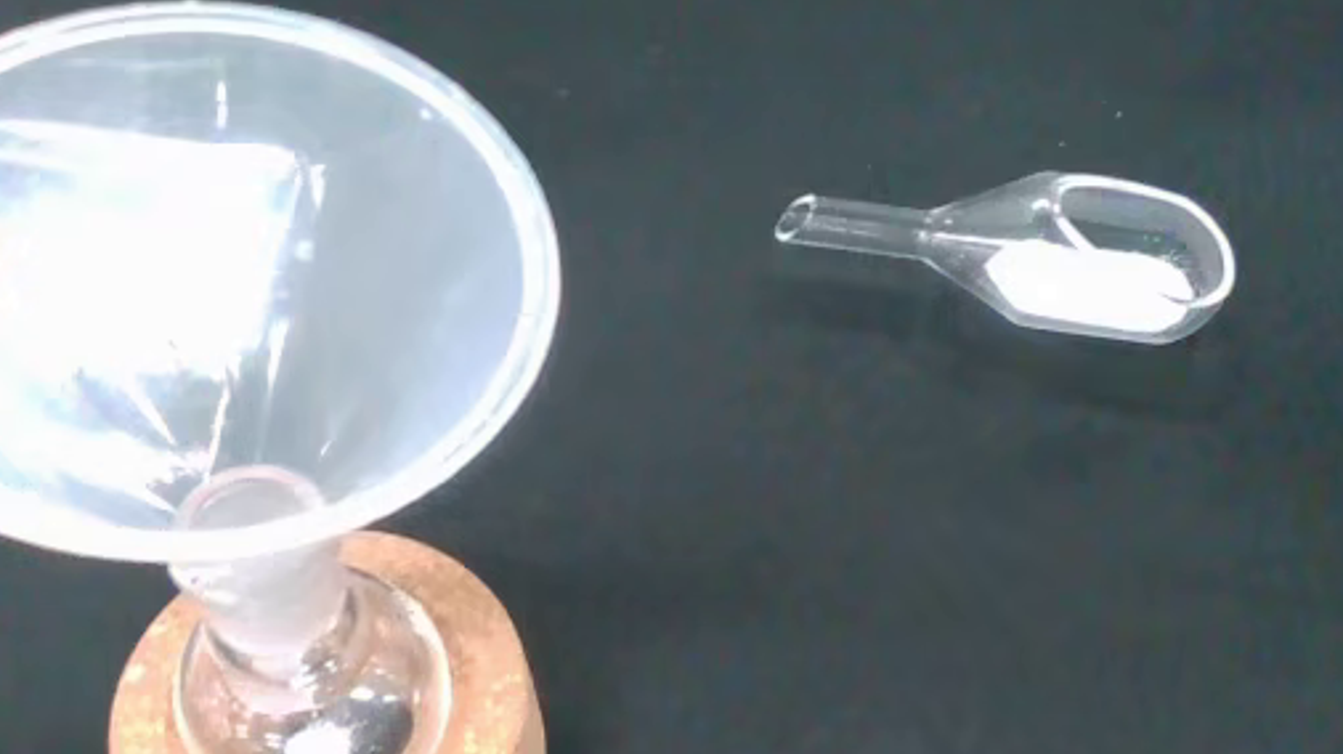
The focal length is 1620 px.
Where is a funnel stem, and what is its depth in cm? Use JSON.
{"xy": [816, 224], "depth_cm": 39.1}
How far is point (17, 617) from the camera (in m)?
0.348
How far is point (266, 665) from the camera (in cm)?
27.9
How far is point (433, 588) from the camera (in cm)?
31.7
